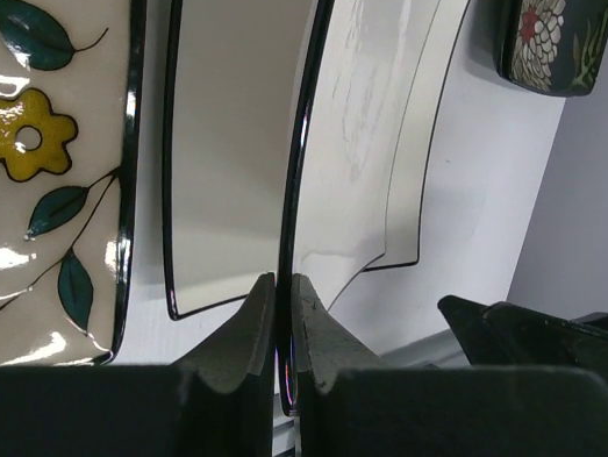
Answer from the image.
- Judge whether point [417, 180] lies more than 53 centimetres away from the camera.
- no
